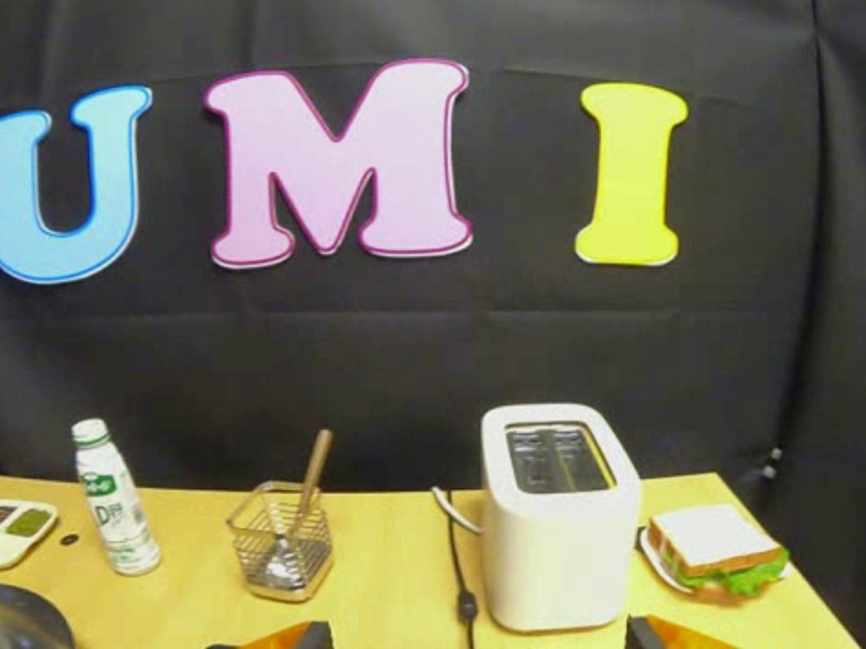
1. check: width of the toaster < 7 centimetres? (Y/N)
N
